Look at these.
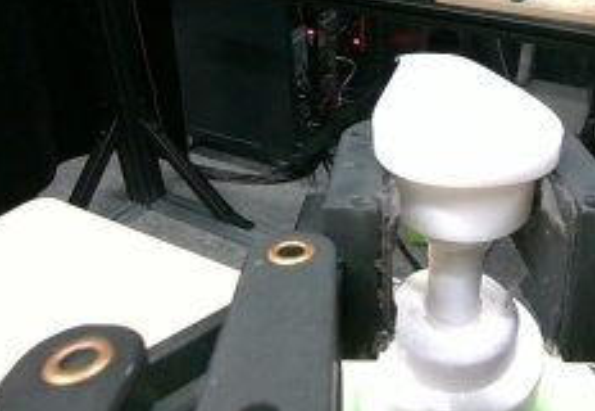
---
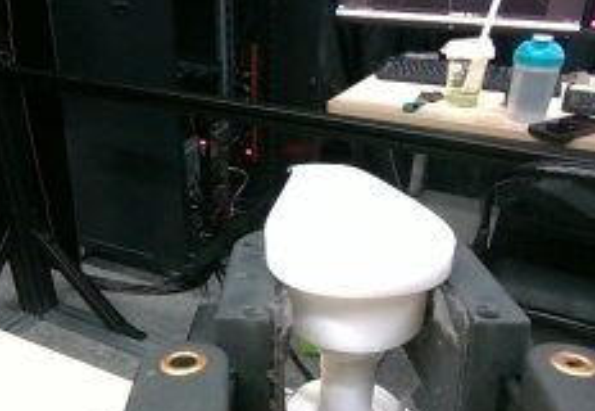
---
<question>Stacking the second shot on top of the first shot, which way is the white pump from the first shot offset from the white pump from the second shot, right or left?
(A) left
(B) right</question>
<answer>B</answer>
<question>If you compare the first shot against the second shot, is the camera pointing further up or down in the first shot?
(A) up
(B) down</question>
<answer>B</answer>
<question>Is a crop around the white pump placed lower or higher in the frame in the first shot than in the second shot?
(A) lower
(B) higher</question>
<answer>B</answer>
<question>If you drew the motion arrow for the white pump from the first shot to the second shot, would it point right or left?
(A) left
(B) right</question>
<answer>A</answer>
